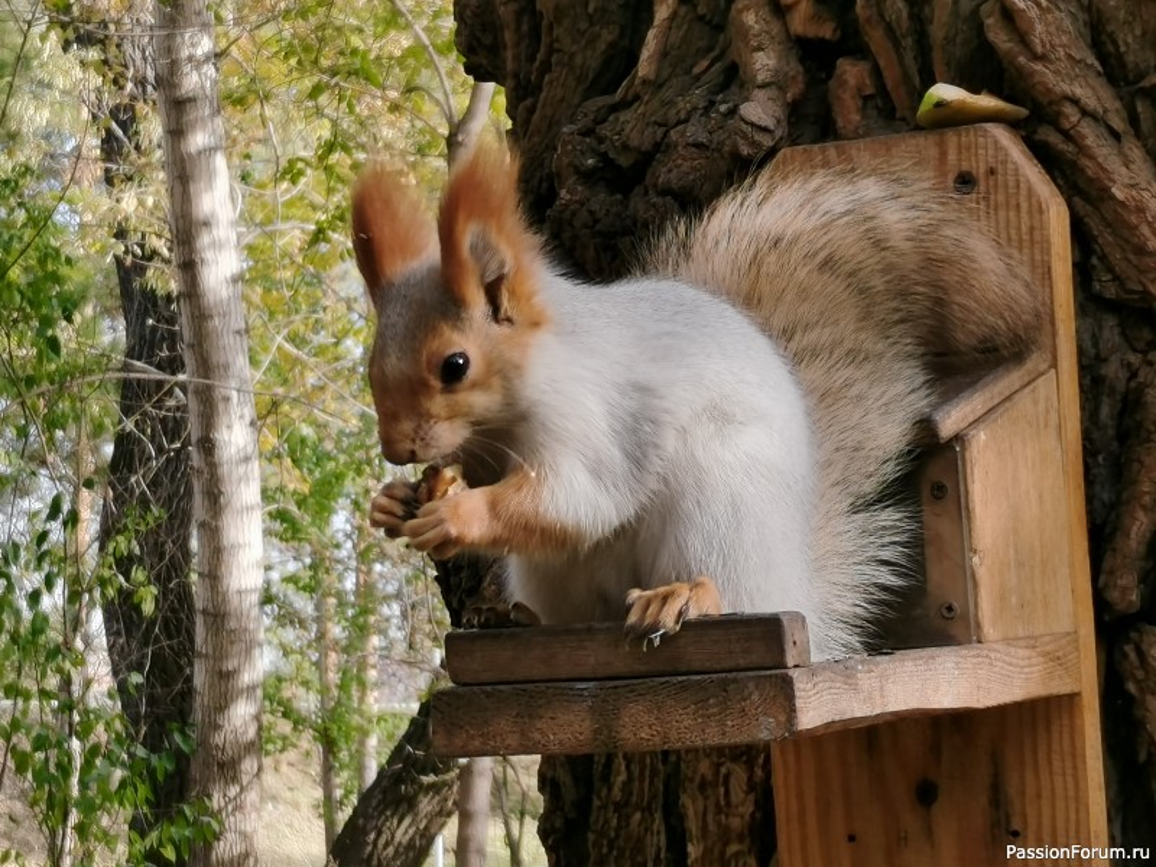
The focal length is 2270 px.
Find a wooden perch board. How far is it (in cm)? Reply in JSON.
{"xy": [747, 700], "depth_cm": 78.1}
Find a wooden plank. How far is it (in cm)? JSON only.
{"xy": [1046, 263], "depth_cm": 95.6}
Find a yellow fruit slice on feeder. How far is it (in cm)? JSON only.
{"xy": [964, 109], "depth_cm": 98.0}
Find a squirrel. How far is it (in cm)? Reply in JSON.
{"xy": [676, 393], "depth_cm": 86.0}
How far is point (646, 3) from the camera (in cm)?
112.6
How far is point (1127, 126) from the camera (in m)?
0.999
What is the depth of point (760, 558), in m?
0.873
